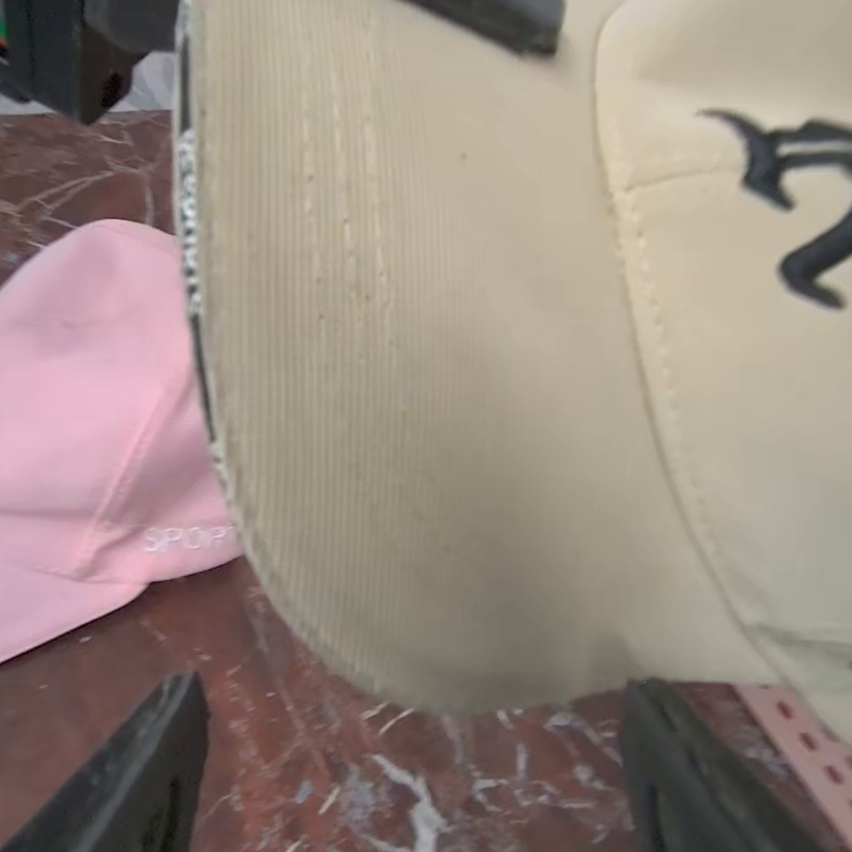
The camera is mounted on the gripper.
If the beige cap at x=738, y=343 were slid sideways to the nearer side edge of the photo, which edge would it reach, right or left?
right

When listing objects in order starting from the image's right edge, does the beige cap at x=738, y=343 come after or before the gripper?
before

